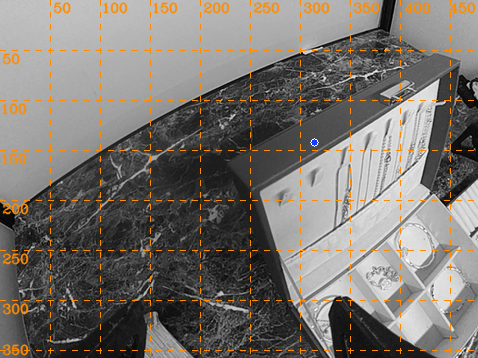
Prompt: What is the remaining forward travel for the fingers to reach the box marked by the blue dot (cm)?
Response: 6.1 cm

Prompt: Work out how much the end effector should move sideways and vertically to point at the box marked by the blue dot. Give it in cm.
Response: right by 3.9 cm, then up by 5.3 cm

